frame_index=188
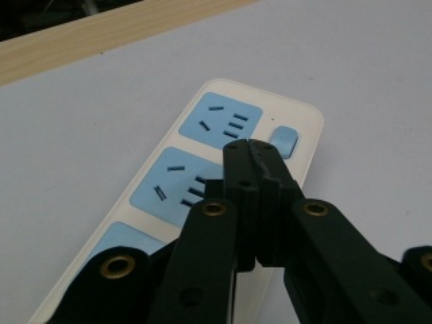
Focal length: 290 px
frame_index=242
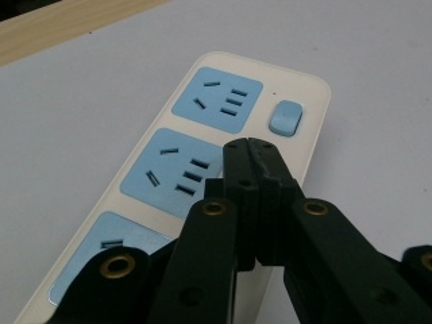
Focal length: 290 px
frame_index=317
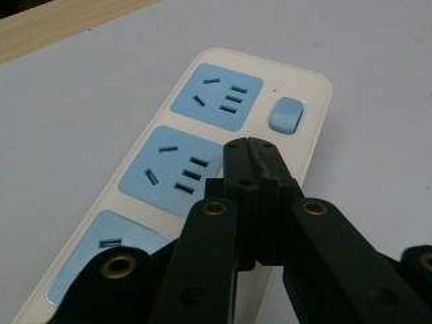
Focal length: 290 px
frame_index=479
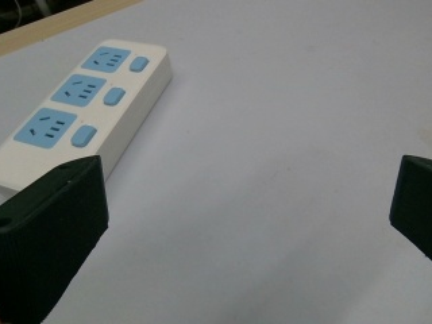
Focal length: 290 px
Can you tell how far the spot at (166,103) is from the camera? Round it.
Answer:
26 centimeters.
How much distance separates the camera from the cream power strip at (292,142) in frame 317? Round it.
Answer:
12 centimeters.
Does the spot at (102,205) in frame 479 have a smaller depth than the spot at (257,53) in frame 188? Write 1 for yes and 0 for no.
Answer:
1
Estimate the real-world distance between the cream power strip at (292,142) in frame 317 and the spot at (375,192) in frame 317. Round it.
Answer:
5 centimeters.
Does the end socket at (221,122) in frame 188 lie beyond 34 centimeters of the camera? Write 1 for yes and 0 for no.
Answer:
0
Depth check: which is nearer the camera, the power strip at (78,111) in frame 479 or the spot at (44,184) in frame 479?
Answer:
The spot at (44,184) in frame 479.
